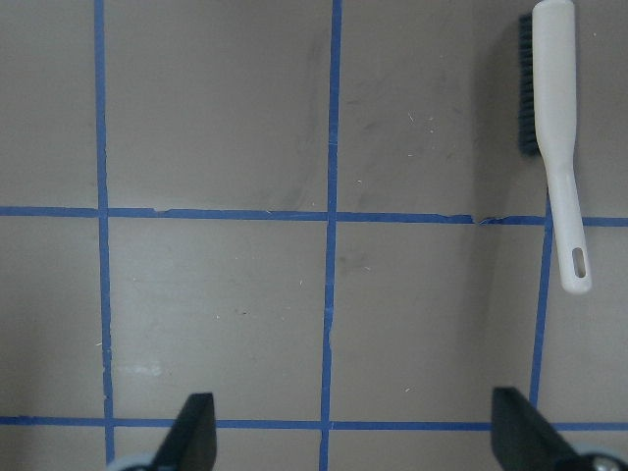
Query: Fingertips to the brush handle at (572, 252): how far? A rough figure will do.
Result: 14 inches
